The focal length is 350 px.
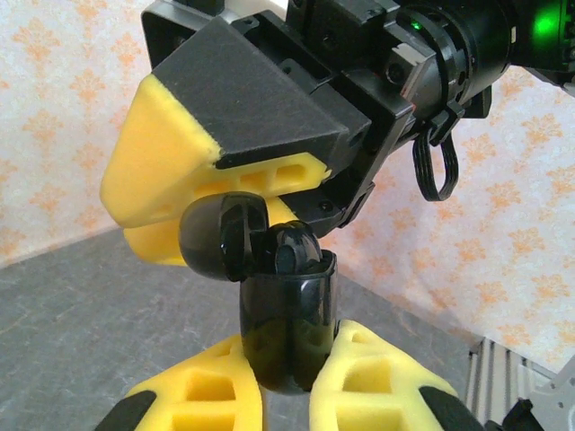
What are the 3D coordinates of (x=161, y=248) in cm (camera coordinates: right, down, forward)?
(-4.2, 1.1, 12.1)

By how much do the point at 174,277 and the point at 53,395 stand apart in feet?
0.871

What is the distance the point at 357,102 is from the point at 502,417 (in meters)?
0.652

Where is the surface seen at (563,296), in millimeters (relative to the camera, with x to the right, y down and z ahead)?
(503, 144, 628)

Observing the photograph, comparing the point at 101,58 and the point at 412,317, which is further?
the point at 412,317

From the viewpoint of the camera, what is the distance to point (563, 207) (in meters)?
0.591

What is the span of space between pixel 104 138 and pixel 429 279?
27.69 inches

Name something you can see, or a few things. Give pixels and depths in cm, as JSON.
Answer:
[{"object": "glossy black charging case", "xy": [289, 310], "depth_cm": 6.7}]

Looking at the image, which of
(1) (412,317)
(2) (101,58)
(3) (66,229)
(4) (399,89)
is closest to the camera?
(4) (399,89)

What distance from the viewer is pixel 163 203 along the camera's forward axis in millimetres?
95

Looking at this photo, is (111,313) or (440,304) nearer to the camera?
(111,313)

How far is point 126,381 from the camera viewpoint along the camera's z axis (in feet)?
1.488

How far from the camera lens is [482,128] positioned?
2.039ft

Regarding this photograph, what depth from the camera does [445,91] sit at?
14.5cm

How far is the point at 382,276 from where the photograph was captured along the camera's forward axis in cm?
80.1

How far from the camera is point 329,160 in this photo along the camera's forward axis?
10.3 centimetres

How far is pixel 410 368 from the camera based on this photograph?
6.6 centimetres

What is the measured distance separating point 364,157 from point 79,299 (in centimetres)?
57.3
